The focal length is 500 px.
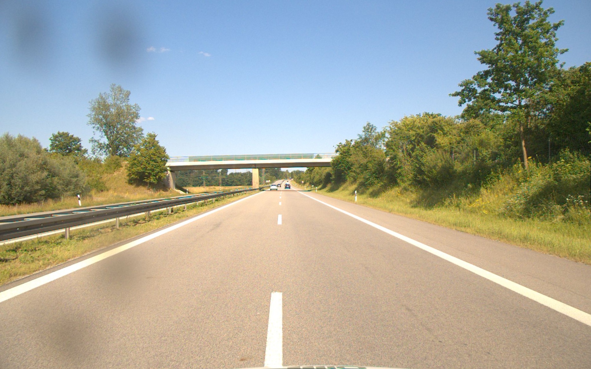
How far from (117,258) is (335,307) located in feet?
18.7

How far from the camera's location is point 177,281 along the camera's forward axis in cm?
769

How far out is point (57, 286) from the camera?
736 centimetres

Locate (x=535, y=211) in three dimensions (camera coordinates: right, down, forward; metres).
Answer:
(9.60, 1.18, 20.29)

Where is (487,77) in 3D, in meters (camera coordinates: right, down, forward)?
(10.11, -5.35, 26.84)

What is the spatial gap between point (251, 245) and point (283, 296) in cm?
556

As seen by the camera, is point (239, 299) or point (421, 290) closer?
point (239, 299)

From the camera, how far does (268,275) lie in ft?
27.2

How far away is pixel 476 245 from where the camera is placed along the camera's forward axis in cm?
1243

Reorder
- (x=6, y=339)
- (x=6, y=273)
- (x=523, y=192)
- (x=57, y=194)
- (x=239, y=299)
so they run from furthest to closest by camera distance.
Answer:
(x=57, y=194) → (x=523, y=192) → (x=6, y=273) → (x=239, y=299) → (x=6, y=339)

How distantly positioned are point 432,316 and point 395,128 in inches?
1932

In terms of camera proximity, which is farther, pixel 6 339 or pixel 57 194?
pixel 57 194

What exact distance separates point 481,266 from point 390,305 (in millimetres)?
3764

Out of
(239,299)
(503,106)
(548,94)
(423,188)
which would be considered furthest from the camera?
(423,188)

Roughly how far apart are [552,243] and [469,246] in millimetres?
2273

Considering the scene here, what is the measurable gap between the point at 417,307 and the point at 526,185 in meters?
19.1

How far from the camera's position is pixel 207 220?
20.4 m

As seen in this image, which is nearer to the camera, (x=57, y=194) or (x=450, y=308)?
(x=450, y=308)

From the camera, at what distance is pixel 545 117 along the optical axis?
2642 centimetres

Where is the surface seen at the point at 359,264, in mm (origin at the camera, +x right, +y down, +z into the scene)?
(1133, 1519, 9559)

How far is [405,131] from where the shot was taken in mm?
51105

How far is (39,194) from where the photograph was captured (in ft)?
198

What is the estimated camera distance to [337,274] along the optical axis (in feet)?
27.9
